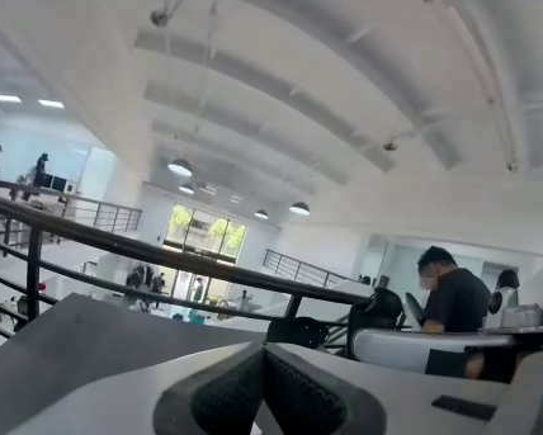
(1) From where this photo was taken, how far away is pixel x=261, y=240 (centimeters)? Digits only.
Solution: 711.3
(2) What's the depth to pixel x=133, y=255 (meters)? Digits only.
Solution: 0.717
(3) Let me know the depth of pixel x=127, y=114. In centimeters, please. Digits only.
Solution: 337.9
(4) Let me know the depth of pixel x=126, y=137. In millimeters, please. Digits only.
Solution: 3788
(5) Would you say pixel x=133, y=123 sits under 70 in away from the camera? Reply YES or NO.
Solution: NO.
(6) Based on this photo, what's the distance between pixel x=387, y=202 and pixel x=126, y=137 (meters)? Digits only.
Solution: 6.286
